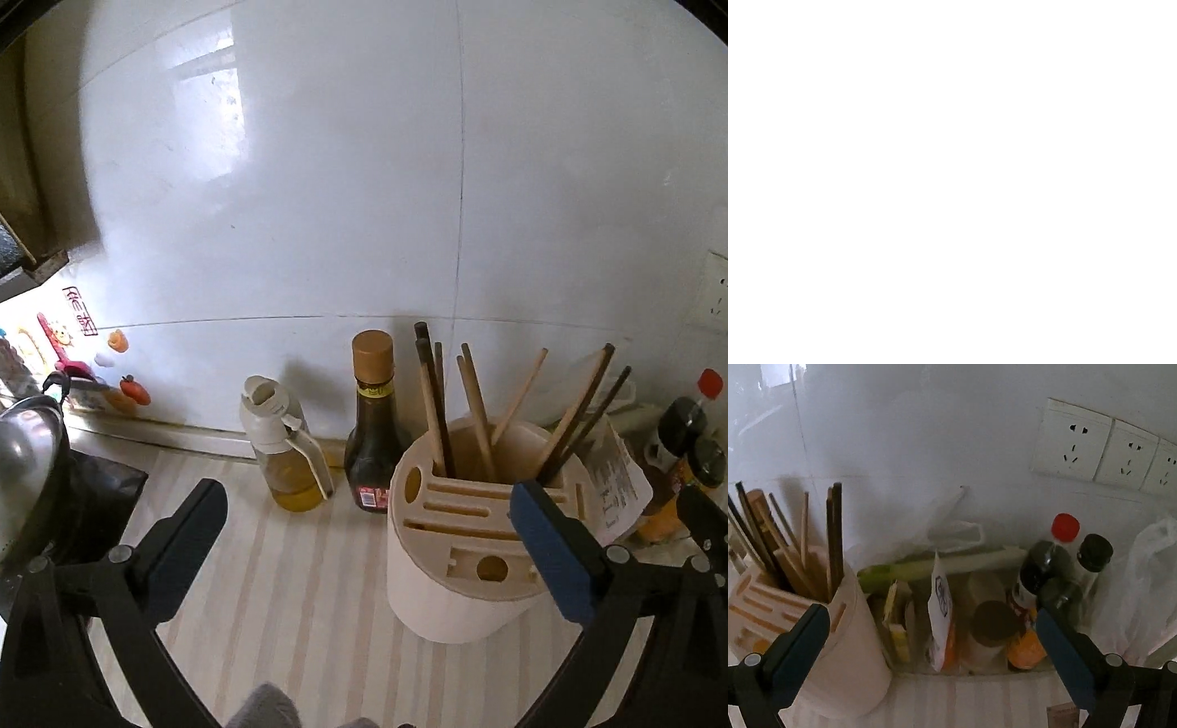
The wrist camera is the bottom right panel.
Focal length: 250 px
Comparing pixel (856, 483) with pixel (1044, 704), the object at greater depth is pixel (1044, 704).
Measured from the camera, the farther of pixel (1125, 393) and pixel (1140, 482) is pixel (1140, 482).
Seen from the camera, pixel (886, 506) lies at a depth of 25.8 cm.
